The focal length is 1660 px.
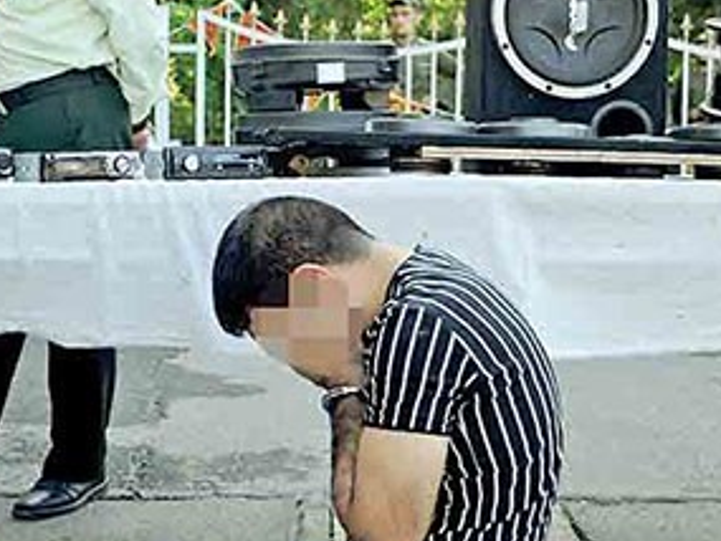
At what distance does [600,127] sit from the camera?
3.37 meters

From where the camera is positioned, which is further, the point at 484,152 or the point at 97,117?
the point at 97,117

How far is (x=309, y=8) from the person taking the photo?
11778 mm

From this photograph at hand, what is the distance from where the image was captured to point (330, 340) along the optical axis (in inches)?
94.7

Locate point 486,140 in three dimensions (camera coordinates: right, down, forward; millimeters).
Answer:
(229, -235, 3021)

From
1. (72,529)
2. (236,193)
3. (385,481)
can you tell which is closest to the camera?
(385,481)

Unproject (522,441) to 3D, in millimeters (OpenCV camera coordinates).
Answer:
(239, 252, 2448)

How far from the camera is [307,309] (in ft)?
7.80

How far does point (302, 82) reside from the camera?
3377 mm

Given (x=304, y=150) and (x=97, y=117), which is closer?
(x=304, y=150)

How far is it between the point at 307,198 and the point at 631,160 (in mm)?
725

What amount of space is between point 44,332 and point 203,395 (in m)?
3.16

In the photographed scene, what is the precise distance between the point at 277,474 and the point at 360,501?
244 centimetres

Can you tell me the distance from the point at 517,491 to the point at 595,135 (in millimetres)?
982

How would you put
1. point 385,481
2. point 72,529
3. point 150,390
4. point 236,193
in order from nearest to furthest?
point 385,481 < point 236,193 < point 72,529 < point 150,390

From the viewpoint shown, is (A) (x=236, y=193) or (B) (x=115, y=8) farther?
(B) (x=115, y=8)

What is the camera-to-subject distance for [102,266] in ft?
9.67

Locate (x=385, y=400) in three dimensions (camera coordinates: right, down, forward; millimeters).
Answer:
(36, 184, 2339)

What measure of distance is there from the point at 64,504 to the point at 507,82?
5.42 ft

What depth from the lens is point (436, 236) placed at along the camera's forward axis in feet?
9.49

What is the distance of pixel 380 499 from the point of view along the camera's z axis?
235 cm

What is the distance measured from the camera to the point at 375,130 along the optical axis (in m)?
3.07

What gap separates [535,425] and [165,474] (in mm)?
2489
